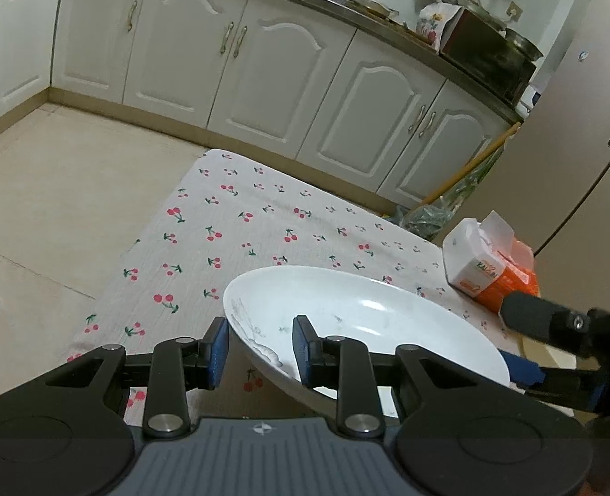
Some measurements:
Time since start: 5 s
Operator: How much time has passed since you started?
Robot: 5 seconds.
Operator: Need depth of the table located at <212, 229> from the camera. Reply in plain English.
Robot: About 0.292 metres from the camera.
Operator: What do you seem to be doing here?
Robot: Handling a white dish.
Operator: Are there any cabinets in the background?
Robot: Yes, there are.
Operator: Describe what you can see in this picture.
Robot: A black gripper is at a large white oval dish on a table with a cherry-patterned cloth, in a kitchen with white cabinets.
